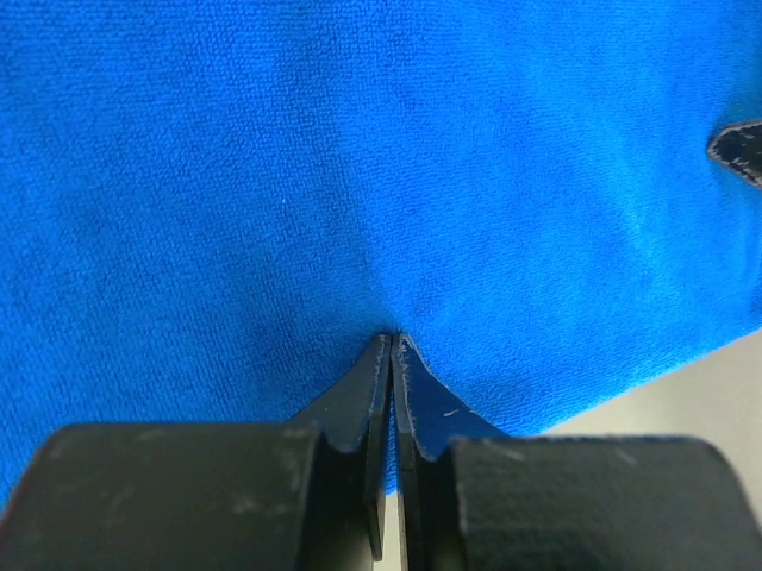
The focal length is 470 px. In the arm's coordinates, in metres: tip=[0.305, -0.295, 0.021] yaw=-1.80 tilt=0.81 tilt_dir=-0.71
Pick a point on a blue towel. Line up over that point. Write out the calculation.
Blue towel: at (250, 187)
Where the gripper would land: (390, 346)
Offset right in the picture ≈ -0.041 m
Offset up in the picture ≈ 0.050 m
Picture right, in the arm's axes = (cos(yaw), sin(yaw)) = (cos(-1.80), sin(-1.80)) = (-0.227, -0.974)
Picture up, in the arm's axes = (-sin(yaw), cos(yaw)) = (0.974, -0.227)
Move = offset right × picture right + offset up × picture up = -0.041 × (-0.227, -0.974) + 0.050 × (0.974, -0.227) = (0.058, 0.029) m
New position = tip + move = (0.305, -0.295) + (0.058, 0.029) = (0.363, -0.266) m
Distance to move = √(0.058² + 0.029²) = 0.065 m
Lined up already (within 0.02 m)? 0.065 ≥ 0.02, so no
